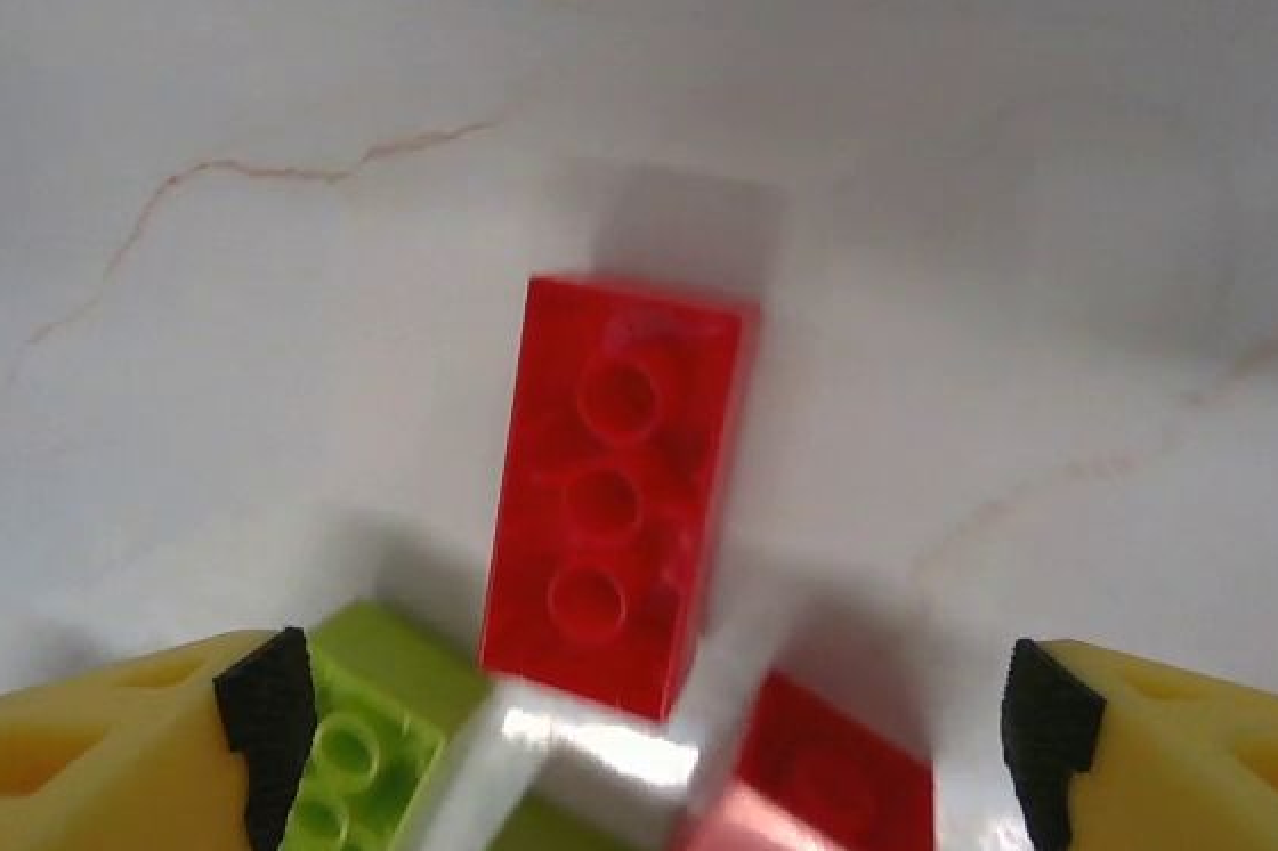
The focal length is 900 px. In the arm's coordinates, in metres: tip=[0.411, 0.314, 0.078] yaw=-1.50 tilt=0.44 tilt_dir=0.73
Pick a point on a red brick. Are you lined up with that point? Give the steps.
Red brick: at (615, 493)
Where the gripper would land: (753, 519)
Gap right in the image ≈ -0.018 m
Gap up in the image ≈ 0.008 m
Image right, in the arm's axes = (cos(yaw), sin(yaw)) = (cos(-1.50), sin(-1.50)) = (0.071, -0.997)
Image up, in the arm's axes = (-sin(yaw), cos(yaw)) = (0.997, 0.071)
Move = gap right × image right + gap up × image up = -0.018 × (0.071, -0.997) + 0.008 × (0.997, 0.071) = (0.007, 0.019) m
New position = tip + move = (0.411, 0.314) + (0.007, 0.019) = (0.418, 0.333) m
Distance to move = √(0.007² + 0.019²) = 0.02025 m
Lined up (within 0.02 m)? 0.02025 ≥ 0.02, so no
